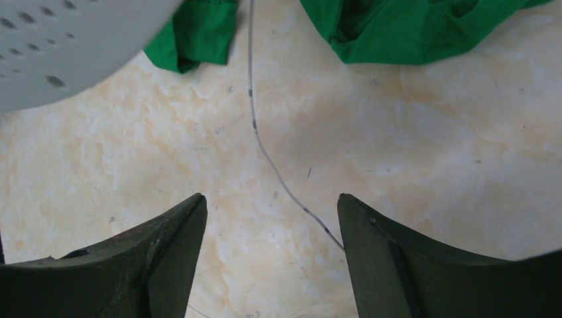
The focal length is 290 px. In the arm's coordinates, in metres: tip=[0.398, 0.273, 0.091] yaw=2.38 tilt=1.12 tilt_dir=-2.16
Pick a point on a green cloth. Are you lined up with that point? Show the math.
Green cloth: at (377, 31)
Going straight down, the gripper lands at: (306, 208)
Gap right in the image ≈ 0.058 m
Gap up in the image ≈ 0.113 m
Image right, in the arm's axes = (cos(yaw), sin(yaw)) = (cos(2.38), sin(2.38)) = (-0.724, 0.690)
Image up, in the arm's axes = (-sin(yaw), cos(yaw)) = (-0.690, -0.724)
Move = gap right * image right + gap up * image up = 0.058 * (-0.724, 0.690) + 0.113 * (-0.690, -0.724) = (-0.120, -0.042) m
Target = tip + move = (0.398, 0.273) + (-0.120, -0.042) = (0.278, 0.231) m
Length of the move = sqrt((-0.120)^2 + (-0.042)^2) = 0.127 m
Lined up (within 0.02 m)? 0.127 >= 0.02, so no
